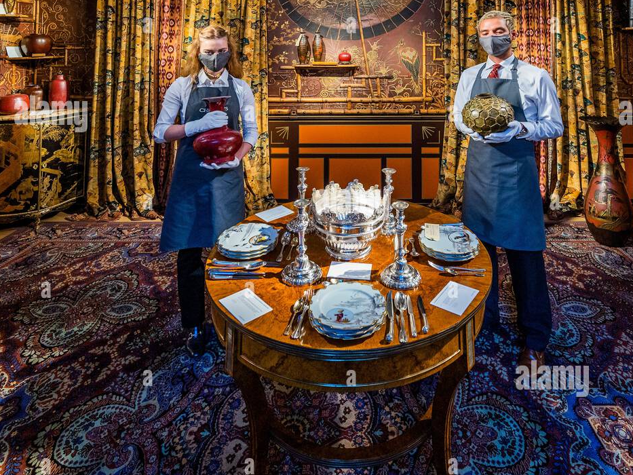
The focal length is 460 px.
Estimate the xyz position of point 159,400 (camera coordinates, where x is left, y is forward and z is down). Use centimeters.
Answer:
(76, 232, 80)

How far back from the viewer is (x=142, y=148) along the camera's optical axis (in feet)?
18.4

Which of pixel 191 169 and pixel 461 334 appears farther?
pixel 191 169

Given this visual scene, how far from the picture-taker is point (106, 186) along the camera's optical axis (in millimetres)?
5603

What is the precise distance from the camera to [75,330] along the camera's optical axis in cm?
299

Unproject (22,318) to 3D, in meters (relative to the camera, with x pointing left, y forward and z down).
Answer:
(1.91, 3.16, 0.53)

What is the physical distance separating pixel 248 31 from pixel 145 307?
3.51 m

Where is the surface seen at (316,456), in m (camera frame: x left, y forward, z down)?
(0.00, 1.67, 0.79)

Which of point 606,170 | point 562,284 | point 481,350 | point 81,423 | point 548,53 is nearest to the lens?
point 81,423

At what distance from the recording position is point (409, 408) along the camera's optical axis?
7.14 feet

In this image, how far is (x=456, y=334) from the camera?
142cm

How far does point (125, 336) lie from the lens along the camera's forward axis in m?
2.90

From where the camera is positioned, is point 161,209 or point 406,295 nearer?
point 406,295

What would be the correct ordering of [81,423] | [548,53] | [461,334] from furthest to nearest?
[548,53] → [81,423] → [461,334]

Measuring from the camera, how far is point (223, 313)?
58.7 inches

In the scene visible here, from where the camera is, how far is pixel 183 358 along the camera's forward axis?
2656 millimetres

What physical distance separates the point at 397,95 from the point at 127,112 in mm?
3245

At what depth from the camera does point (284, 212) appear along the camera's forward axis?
2.46 metres

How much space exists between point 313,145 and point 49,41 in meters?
3.08

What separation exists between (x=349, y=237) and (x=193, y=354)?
1363mm

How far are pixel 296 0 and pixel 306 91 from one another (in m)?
1.04

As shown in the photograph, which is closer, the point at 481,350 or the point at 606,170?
the point at 481,350

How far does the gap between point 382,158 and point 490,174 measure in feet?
10.5
